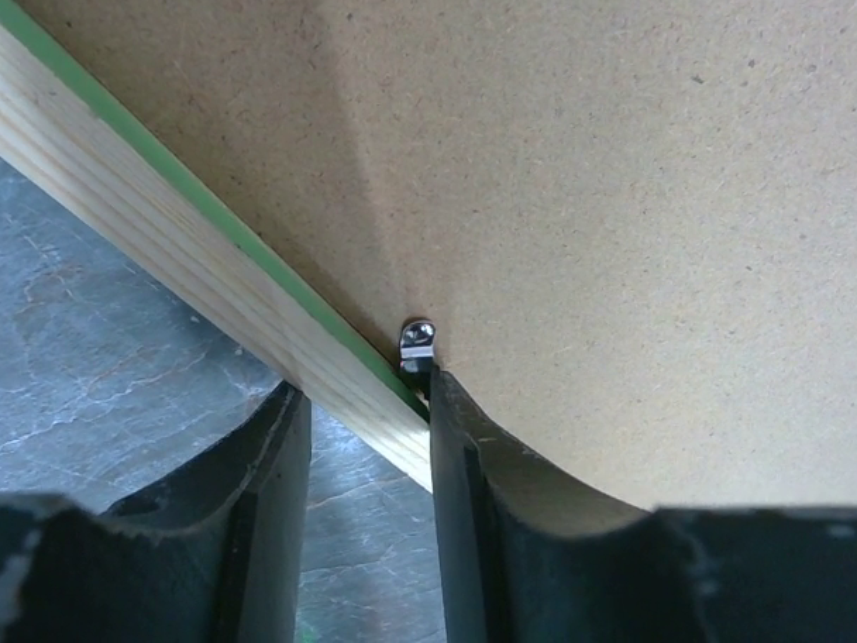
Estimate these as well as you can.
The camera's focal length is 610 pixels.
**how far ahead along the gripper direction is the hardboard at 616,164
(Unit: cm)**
About 2.3 cm along the axis.

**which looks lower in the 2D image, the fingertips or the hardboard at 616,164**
The fingertips are lower in the 2D image.

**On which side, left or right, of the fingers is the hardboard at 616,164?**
Hmm, right.

